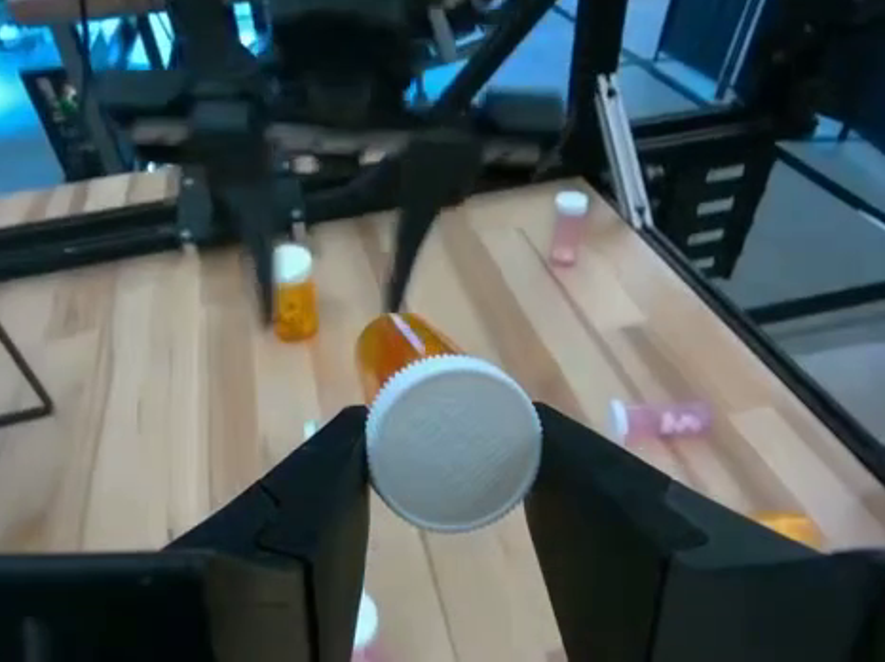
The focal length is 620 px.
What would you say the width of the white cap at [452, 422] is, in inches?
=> 1.0 inches
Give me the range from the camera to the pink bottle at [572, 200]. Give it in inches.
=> 20.8 inches
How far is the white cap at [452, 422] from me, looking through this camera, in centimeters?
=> 9.0 centimeters
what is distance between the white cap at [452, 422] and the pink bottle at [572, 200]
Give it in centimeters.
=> 47.8 centimeters
